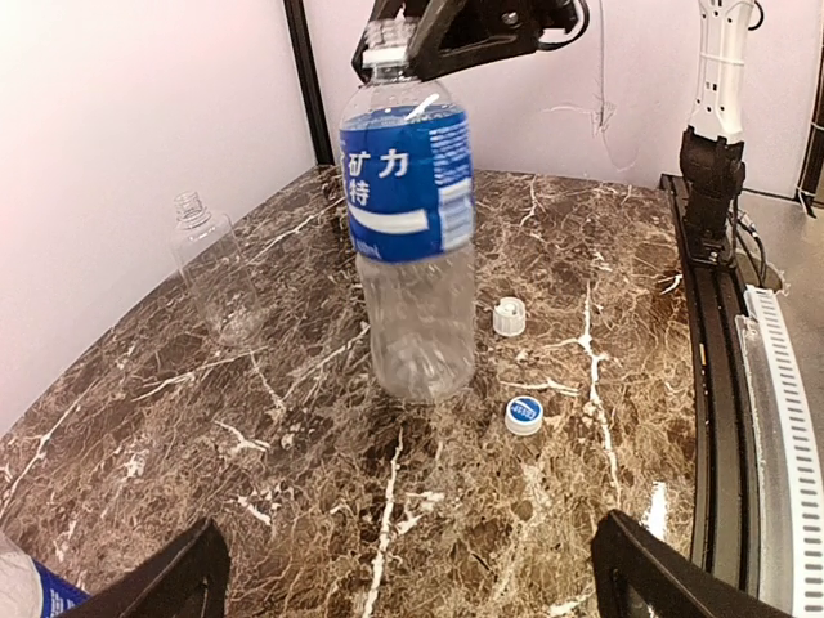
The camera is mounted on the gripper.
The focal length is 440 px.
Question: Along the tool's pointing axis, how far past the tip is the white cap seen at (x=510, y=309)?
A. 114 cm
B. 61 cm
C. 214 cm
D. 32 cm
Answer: D.

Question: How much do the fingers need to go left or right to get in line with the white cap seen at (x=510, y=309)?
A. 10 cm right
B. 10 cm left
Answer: A.

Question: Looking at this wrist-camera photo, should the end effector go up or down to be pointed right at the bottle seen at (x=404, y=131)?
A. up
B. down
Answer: A.

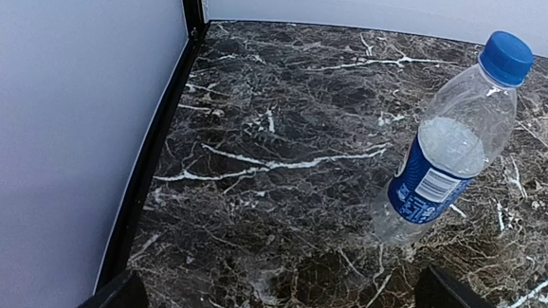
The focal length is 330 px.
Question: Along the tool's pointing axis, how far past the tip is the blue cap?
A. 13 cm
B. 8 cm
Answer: B.

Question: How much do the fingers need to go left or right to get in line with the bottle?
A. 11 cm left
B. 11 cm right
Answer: B.

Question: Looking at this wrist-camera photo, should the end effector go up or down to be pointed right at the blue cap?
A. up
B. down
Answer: A.

